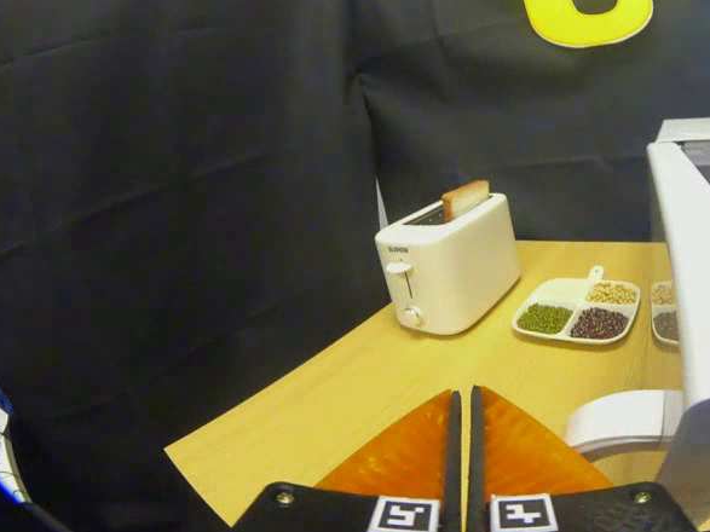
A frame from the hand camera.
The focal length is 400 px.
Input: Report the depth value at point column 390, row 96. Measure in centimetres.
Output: approximately 85.1 cm
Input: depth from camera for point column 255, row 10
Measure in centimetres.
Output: approximately 68.0 cm
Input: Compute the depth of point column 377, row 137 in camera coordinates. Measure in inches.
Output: approximately 36.1 in
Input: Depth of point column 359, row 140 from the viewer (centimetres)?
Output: approximately 89.9 cm
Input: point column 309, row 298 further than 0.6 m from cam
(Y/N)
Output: Y
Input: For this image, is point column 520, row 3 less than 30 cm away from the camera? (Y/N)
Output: N
